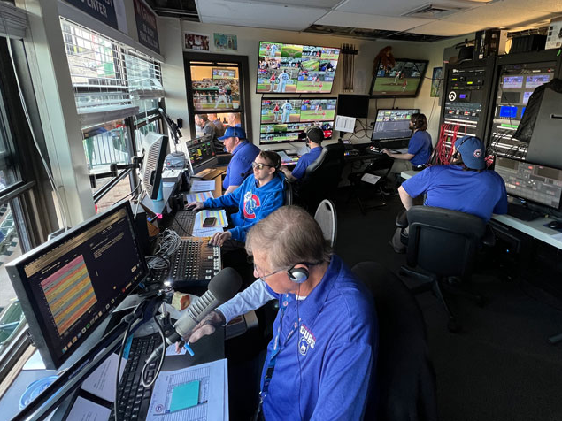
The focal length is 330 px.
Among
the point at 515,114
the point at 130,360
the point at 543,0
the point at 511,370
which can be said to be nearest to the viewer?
the point at 130,360

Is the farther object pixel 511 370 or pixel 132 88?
pixel 132 88

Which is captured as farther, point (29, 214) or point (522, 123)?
point (522, 123)

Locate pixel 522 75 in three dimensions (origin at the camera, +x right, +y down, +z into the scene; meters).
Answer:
(2.21, -1.23, 2.87)

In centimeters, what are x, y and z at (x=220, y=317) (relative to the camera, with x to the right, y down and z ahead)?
(-22, 40, 128)

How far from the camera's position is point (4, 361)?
3.70 ft

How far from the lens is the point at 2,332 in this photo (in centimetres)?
121

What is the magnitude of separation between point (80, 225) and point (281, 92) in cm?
385

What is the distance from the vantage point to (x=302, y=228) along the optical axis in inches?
37.0

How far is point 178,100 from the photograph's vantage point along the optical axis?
4.00 metres

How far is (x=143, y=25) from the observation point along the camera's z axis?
9.44 feet

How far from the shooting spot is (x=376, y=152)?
4.84 metres

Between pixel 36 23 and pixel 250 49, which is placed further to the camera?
pixel 250 49

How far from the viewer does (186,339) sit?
3.77ft

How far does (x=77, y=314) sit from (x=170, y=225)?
1.27 metres

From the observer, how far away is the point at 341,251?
135 inches

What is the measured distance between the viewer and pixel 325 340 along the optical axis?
2.95 feet

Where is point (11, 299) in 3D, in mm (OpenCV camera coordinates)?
(-942, 314, 1263)

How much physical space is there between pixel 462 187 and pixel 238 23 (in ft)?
9.91

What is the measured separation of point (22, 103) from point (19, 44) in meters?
0.20

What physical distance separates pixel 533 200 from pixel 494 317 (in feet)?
3.13

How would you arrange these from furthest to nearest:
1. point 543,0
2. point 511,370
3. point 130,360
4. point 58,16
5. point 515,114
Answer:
point 515,114, point 543,0, point 511,370, point 58,16, point 130,360

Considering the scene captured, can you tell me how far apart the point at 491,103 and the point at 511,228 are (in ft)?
4.32
